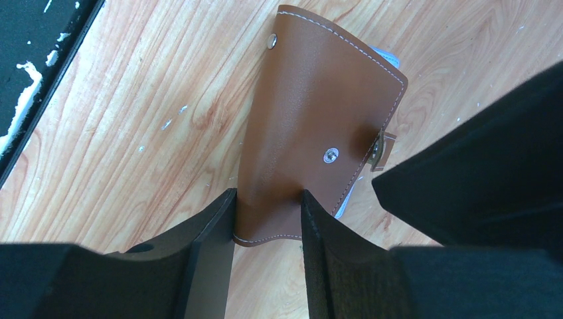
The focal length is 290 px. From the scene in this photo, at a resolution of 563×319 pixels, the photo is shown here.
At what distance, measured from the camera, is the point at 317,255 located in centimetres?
7.8

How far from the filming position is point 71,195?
0.13m

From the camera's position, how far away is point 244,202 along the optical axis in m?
0.14

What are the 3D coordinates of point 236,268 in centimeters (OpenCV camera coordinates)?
(-2.6, 6.8, 17.6)

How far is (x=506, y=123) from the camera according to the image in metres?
0.07

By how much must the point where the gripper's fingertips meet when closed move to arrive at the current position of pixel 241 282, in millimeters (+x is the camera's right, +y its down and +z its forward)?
(-18, 59, 31)

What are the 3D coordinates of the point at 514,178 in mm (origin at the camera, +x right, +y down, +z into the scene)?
(59, 5, 71)

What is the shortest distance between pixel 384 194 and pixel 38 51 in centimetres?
14.6

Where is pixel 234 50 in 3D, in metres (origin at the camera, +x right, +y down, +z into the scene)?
(-0.021, -0.051, 0.134)

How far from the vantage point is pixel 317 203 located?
0.393 feet

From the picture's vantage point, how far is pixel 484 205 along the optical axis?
0.08 m

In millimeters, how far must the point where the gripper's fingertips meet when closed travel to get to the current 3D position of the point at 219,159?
31

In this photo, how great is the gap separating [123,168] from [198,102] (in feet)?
0.16

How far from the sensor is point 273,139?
0.423 ft

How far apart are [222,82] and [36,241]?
0.12 meters

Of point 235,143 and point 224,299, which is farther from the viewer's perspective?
point 235,143

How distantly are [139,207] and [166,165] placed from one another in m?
0.03

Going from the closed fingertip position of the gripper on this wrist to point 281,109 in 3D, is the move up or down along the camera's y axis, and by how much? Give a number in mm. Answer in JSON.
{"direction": "up", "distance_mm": 41}

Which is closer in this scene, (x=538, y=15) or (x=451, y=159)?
(x=451, y=159)

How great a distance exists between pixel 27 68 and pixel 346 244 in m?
0.14

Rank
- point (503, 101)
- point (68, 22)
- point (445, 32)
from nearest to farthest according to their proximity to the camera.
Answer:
point (503, 101), point (68, 22), point (445, 32)

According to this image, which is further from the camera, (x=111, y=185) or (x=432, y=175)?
(x=111, y=185)

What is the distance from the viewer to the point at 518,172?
2.75 inches

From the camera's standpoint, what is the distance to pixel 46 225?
0.13 m

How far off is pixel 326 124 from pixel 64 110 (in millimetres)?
115

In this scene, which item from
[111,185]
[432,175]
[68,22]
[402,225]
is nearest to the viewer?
[432,175]

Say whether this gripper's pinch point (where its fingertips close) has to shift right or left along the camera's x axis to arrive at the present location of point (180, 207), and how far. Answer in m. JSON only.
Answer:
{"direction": "left", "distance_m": 0.046}
